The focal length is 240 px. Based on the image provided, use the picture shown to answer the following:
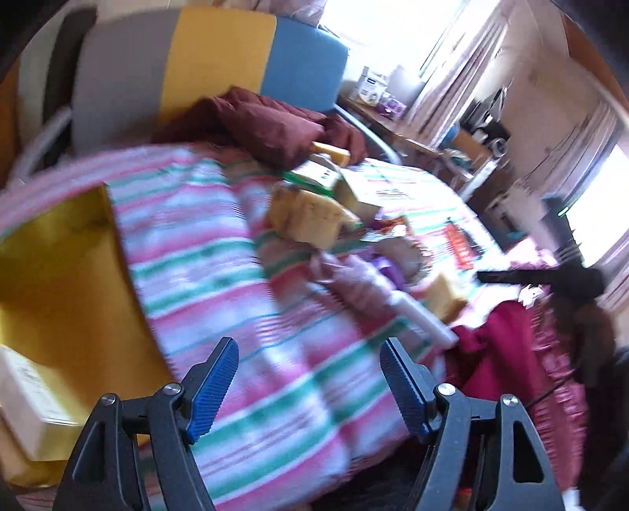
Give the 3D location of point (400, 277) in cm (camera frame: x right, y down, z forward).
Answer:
(12.6, 0.4, 32.0)

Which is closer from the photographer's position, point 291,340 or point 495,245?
point 291,340

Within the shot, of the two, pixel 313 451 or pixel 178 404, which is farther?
pixel 313 451

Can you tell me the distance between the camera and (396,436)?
0.689ft

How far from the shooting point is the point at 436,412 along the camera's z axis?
0.065 m

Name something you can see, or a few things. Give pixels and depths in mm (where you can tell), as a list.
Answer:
- white box [28,397]
- gold tray [59,267]
- striped tablecloth [205,252]: 254 mm

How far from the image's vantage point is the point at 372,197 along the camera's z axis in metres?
0.380

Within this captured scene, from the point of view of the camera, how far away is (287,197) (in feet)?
0.957

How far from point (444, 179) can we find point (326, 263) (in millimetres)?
2119

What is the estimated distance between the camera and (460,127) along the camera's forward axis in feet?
5.883

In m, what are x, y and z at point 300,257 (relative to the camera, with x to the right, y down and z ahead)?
(-0.010, -0.021, 0.297)

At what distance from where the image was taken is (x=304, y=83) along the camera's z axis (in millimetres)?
785

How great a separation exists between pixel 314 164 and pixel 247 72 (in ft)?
2.350

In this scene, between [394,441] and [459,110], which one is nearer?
[394,441]

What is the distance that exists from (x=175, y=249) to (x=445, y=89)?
191.1cm

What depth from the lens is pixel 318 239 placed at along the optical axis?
29.2 cm

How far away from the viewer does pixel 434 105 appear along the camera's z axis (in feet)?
4.070

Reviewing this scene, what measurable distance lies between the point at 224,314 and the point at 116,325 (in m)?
0.115
